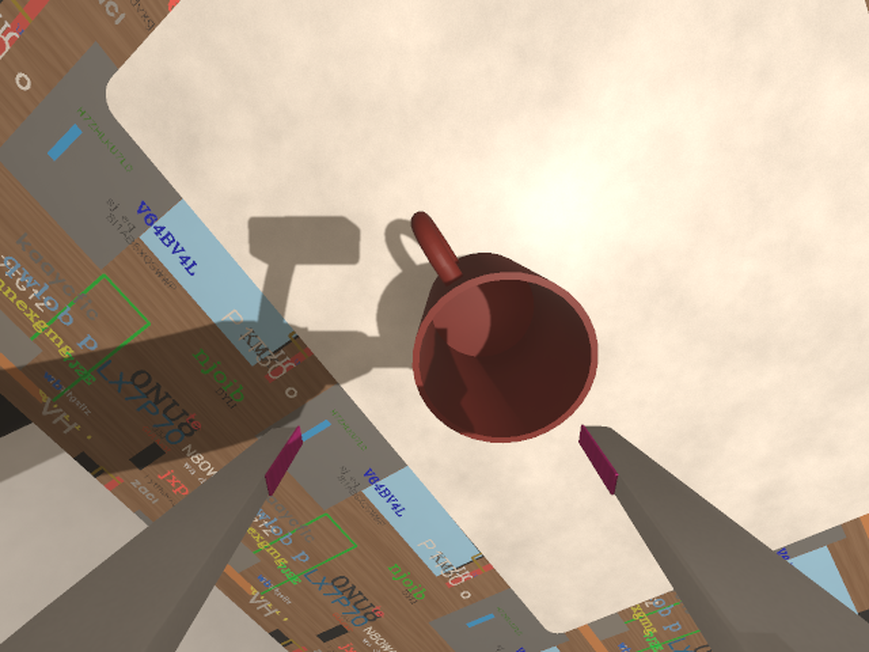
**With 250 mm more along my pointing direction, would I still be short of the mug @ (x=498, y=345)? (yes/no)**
no

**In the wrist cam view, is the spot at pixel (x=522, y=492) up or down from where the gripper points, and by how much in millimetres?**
167 mm down

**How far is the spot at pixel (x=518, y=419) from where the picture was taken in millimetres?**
165 mm

